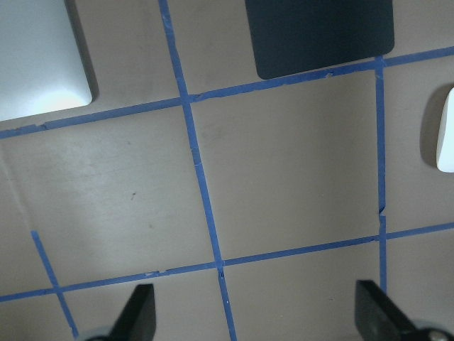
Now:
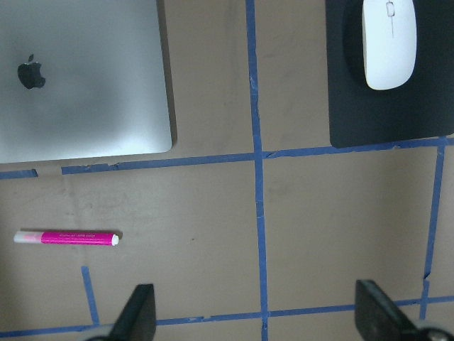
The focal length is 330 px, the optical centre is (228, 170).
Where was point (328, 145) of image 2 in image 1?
[257, 80]
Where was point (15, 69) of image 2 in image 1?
out of view
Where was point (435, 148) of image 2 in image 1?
[373, 71]
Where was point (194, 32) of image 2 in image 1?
out of view
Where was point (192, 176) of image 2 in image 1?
[121, 128]
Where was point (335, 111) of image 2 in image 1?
[258, 42]
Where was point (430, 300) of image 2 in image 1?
[389, 236]
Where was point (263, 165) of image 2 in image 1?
[192, 110]
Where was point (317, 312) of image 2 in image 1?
[273, 257]
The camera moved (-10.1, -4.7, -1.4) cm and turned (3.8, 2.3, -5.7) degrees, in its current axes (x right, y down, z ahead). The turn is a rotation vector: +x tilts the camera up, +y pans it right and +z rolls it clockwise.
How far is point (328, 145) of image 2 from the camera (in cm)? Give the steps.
Match in image 1: (257, 80)
Lens distortion: small
Corrected for the turn = (257, 80) rotated by (-3.8, -2.3, 5.7) degrees = (251, 106)
Parallax in x = 251 - 328 = -77 px
Pixels from centre = 251 - 228 = 23 px
Depth = (focal length · move right - pixels from centre · move ahead) / parallax = (330 · (-10.1) - 23 · (-1.4)) / (-77) = (-3333 - (-32.2)) / (-77) = -3300.8 / (-77) = 42.9 cm
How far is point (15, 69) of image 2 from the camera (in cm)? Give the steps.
Match in image 1: out of view, so can't triangulate
Estimated depth ≈ 37.7 cm
